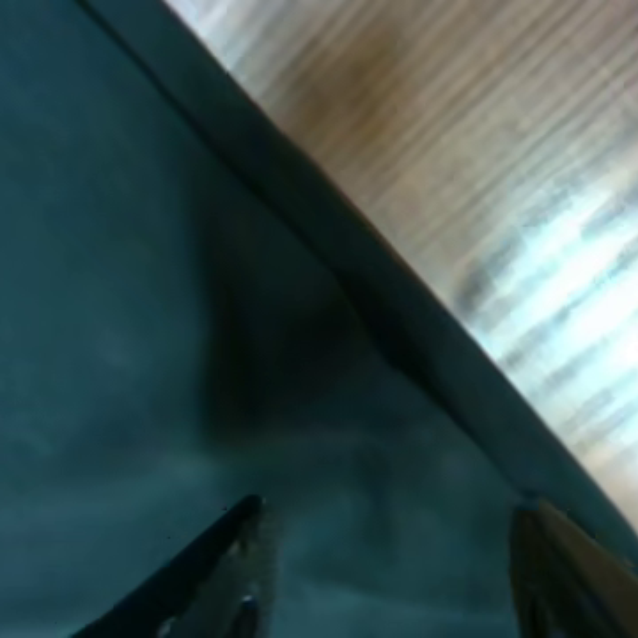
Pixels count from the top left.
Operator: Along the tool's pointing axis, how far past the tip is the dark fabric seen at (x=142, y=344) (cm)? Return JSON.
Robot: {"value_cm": 3.6}
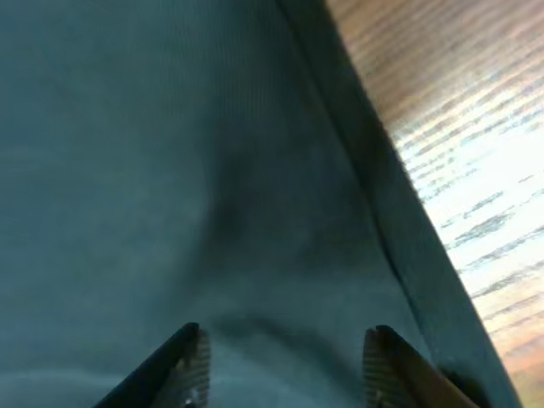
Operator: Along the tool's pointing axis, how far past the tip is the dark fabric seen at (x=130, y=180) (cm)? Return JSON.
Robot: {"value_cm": 3.7}
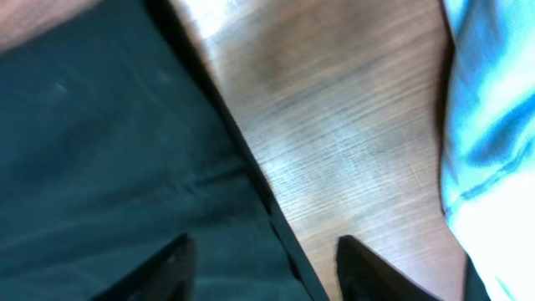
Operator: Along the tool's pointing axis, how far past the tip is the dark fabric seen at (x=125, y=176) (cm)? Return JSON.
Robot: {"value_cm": 6.7}
